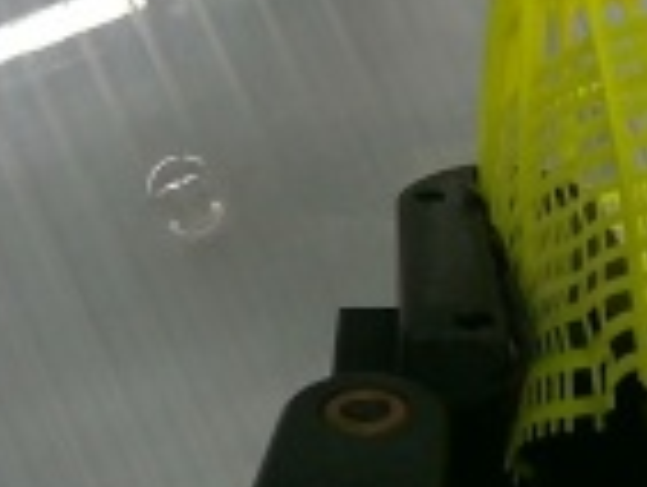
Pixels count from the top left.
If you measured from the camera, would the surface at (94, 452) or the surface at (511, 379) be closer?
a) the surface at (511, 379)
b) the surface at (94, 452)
a)
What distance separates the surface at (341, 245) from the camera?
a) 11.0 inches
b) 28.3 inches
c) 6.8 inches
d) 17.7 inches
c)
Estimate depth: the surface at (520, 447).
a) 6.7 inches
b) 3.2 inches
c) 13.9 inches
b)
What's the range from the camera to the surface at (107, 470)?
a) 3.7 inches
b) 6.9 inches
b)
